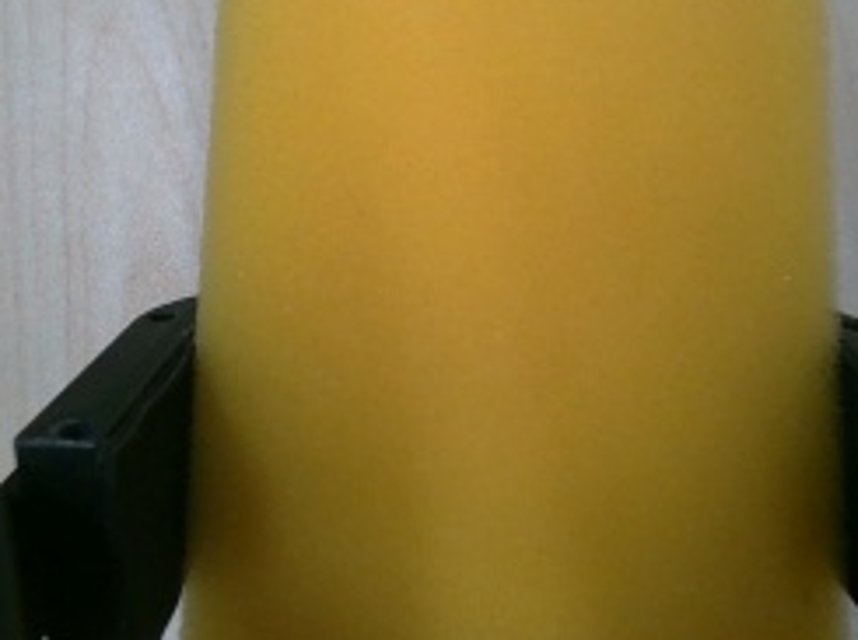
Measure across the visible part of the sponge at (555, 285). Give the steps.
Real span: about 5.9 cm
Edges: (204, 285), (828, 285)
Apparent span = 828 - 204 = 624 px
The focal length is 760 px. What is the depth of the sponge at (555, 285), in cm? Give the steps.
Depth = focal length * real span / apparent span = 760 * 5.9 / 624 = 7.2 cm
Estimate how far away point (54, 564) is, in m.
0.06
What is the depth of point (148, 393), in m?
0.07
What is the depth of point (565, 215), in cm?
6.9
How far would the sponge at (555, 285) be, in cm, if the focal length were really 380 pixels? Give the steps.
Depth = focal length * real span / apparent span = 380 * 5.9 / 624 = 3.6 cm
